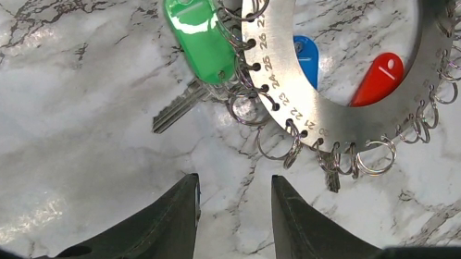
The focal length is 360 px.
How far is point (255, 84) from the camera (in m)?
0.176
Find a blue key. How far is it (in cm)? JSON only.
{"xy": [305, 59], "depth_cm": 18.7}
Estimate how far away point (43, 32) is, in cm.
14.9
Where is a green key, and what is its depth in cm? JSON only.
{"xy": [199, 33], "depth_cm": 16.7}
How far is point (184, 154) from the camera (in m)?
0.185
